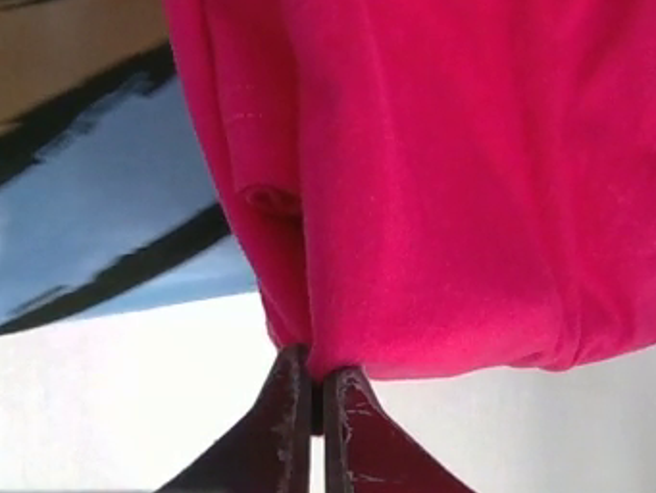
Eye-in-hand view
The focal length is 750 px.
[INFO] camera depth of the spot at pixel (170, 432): 31cm
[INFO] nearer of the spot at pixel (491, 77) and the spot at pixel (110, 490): The spot at pixel (491, 77)
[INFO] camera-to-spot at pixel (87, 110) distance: 24cm
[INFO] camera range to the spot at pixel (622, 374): 45cm
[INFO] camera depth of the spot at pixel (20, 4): 22cm
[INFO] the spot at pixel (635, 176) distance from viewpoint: 23cm
